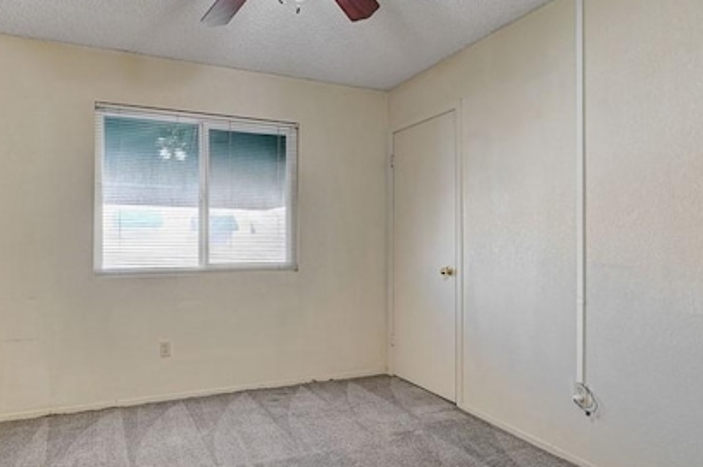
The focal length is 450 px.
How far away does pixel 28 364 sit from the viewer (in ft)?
8.41

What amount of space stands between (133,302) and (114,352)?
0.36 metres

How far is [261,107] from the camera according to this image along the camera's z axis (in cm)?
340

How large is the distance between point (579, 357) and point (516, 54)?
175 centimetres

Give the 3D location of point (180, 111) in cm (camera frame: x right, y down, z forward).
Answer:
(-125, -88, 307)

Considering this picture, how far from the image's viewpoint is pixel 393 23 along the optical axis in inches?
108

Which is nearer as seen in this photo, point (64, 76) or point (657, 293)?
point (657, 293)

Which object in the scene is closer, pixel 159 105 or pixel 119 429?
pixel 119 429

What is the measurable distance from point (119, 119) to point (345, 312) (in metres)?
2.29

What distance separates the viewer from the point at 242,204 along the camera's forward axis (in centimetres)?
337

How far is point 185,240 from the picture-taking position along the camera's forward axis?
123 inches

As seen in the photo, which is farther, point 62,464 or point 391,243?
point 391,243

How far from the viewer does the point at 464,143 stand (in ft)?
10.6

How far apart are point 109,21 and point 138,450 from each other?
248 cm

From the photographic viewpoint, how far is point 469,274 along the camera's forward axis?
3185 mm

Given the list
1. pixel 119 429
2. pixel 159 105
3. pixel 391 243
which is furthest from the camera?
pixel 391 243

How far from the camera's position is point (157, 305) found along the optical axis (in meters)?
2.98

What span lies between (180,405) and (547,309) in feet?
7.85

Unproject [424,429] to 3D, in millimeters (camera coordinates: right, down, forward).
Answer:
(421, 1200, 2805)

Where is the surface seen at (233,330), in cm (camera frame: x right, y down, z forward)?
(-91, 73, 327)

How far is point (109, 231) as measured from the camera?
286cm

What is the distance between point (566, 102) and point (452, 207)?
3.22 ft

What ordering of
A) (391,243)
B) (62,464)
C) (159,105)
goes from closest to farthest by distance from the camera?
(62,464), (159,105), (391,243)
